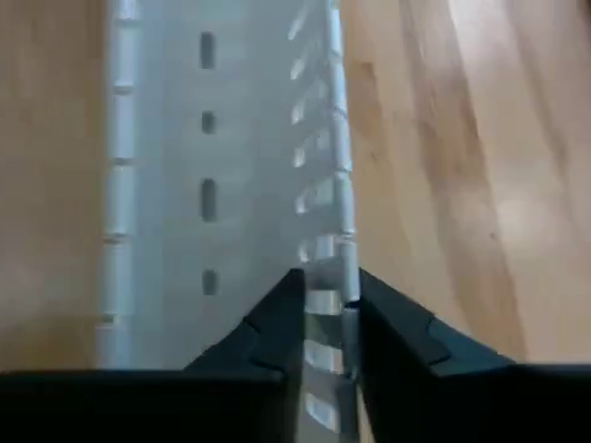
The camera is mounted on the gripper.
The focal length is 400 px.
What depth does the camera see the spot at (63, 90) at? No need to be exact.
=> 12 centimetres
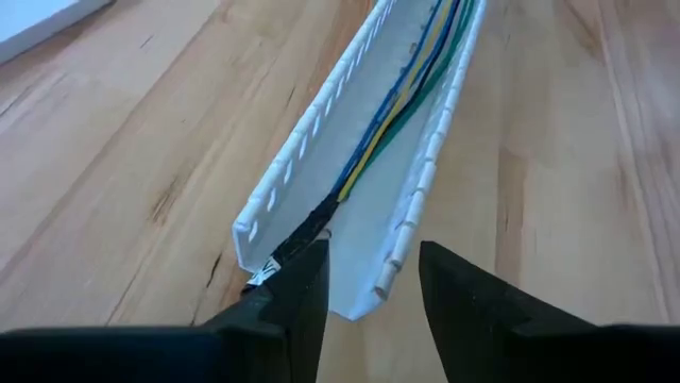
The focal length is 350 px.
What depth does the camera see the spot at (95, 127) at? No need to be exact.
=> 17 centimetres
